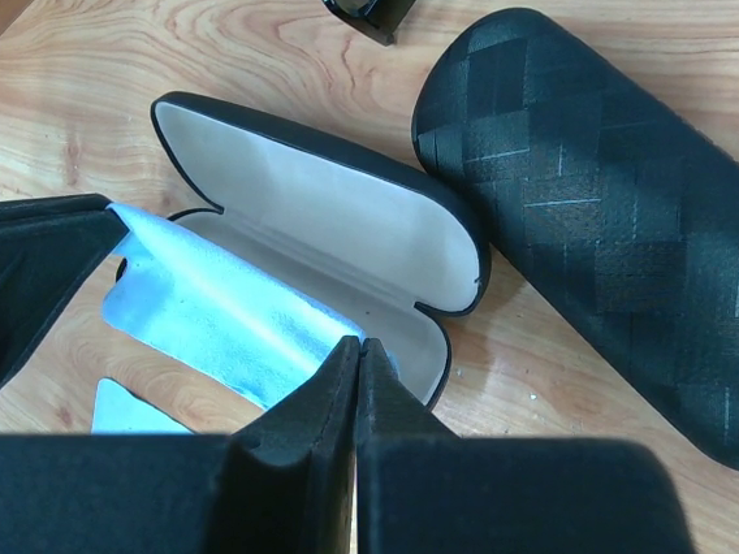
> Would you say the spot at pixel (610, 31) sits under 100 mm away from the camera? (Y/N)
N
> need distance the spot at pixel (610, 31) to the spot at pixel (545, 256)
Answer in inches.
3 in
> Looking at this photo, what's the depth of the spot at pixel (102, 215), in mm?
197 mm
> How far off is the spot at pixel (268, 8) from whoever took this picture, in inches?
9 in
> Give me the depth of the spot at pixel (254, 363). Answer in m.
0.18 m
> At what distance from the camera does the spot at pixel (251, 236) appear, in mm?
238 mm
